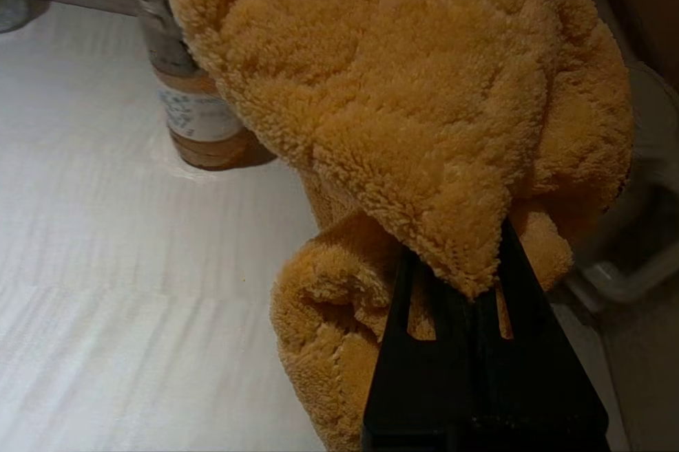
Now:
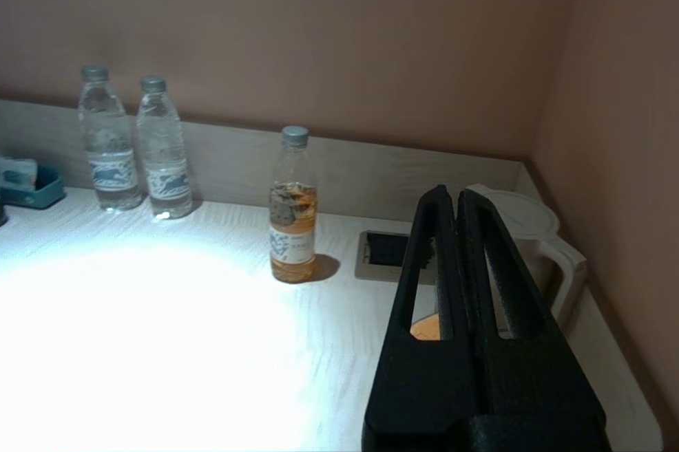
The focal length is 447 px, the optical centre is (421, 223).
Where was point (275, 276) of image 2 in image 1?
[182, 157]
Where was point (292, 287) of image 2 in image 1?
[211, 178]
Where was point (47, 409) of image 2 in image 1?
out of view
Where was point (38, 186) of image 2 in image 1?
out of view
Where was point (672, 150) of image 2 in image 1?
out of view
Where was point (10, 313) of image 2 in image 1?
out of view
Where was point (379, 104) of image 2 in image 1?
out of view
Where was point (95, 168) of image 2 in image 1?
out of view
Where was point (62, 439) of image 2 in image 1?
out of view
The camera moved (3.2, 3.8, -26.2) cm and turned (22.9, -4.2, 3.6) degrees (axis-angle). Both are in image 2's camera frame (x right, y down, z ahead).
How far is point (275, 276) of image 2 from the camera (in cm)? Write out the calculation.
Match in image 1: (182, 157)
Lens distortion: small
With the camera's turn undone = (182, 157) rotated by (-22.9, 4.2, -3.6) degrees = (219, 352)
Shift in y = 352 − 276 = 76 px
Pixels from centre = 352 − 223 = 129 px
Depth = (focal length × move down − pixels from centre × move ahead) ÷ shift = (447 × 3.8 − 129 × (-26.2)) ÷ 76 = (1698.6 − (-3379.8)) ÷ 76 = 5078.4 ÷ 76 = 66.8 cm
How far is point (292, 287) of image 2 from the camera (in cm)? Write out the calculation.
Match in image 1: (211, 178)
Lens distortion: small
With the camera's turn undone = (211, 178) rotated by (-22.9, 4.2, -3.6) degrees = (245, 372)
Shift in y = 372 − 287 = 85 px
Pixels from centre = 372 − 223 = 149 px
Depth = (focal length × move down − pixels from centre × move ahead) ÷ shift = (447 × 3.8 − 149 × (-26.2)) ÷ 85 = (1698.6 − (-3903.8)) ÷ 85 = 5602.4 ÷ 85 = 65.9 cm
